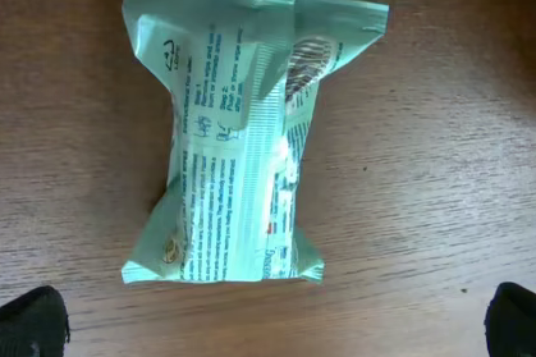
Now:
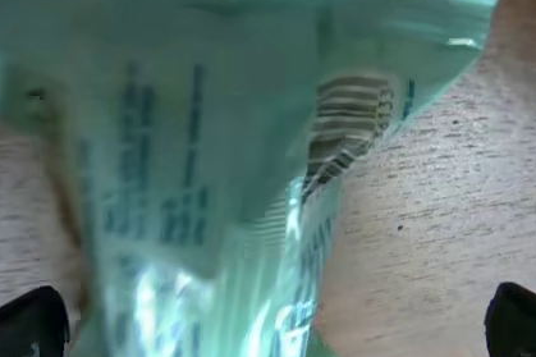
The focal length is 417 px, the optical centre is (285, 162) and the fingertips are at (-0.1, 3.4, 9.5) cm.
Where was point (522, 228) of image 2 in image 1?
[458, 180]
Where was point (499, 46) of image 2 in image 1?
[412, 43]
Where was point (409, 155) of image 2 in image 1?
[366, 112]
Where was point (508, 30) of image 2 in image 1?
[416, 33]
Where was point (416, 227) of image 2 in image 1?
[377, 169]
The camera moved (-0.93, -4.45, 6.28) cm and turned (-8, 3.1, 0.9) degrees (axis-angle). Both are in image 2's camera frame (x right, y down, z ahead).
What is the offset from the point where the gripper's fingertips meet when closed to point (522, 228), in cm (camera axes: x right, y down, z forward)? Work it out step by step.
Match in image 1: (458, 180)
Lens distortion: small
With the camera's turn undone = (458, 180) rotated by (8, -3.1, -0.9) degrees = (433, 119)
Disparity in y = 119 − 228 = -109 px
Pixels from centre = 119 − 162 = -43 px
Depth = (focal length × move down − pixels from centre × move ahead) ÷ disparity = (417 × (-4.45) − (-43) × 6.28) ÷ (-109) = (-1855.65 − (-270.04)) ÷ (-109) = -1585.61 ÷ (-109) = 14.5 cm
Right of the camera = (x − centre x) × depth ÷ focal length = (522 − 285) × 14.5 ÷ 417 = 8.2 cm
Down from the camera = (y − centre y) × depth ÷ focal length = (228 − 162) × 14.5 ÷ 417 = 2.3 cm
Offset = (right, down, depth) − fingertips = (8.2, 2.3, 14.5) − (-0.1, 3.4, 9.5) = (8.3, -1.1, 5.0) cm
Would the fingertips close on that exact spot? no
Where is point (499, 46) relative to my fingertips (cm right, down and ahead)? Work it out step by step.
Match in image 1: (412, 43)
Lens distortion: small
With the camera's turn undone = (412, 43) rotated by (8, -3.1, -0.9) degrees = (391, -23)
Disparity in x = 391 − 499 = -108 px
Pixels from centre = 391 − 285 = 106 px
Depth = (focal length × move right − pixels from centre × move ahead) ÷ disparity = (417 × (-0.93) − 106 × 6.28) ÷ (-108) = (-387.81 − 665.68) ÷ (-108) = -1053.49 ÷ (-108) = 9.8 cm
Right of the camera = (x − centre x) × depth ÷ focal length = (499 − 285) × 9.8 ÷ 417 = 5.0 cm
Down from the camera = (y − centre y) × depth ÷ focal length = (46 − 162) × 9.8 ÷ 417 = -2.7 cm
Offset = (right, down, depth) − fingertips = (5.0, -2.7, 9.8) − (-0.1, 3.4, 9.5) = (5.1, -6.1, 0.3) cm
Would the fingertips close on that exact spot? no
